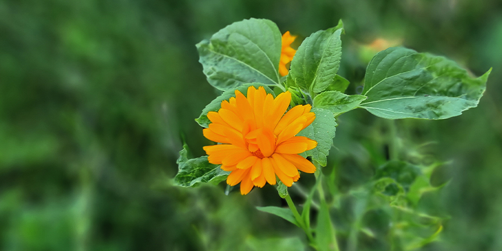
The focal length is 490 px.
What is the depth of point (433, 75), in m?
0.248
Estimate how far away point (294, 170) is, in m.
0.225
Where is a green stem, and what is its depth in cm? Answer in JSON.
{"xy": [299, 219], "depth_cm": 26.9}
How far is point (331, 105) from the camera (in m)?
0.239
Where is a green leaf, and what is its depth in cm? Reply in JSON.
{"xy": [419, 85], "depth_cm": 24.9}
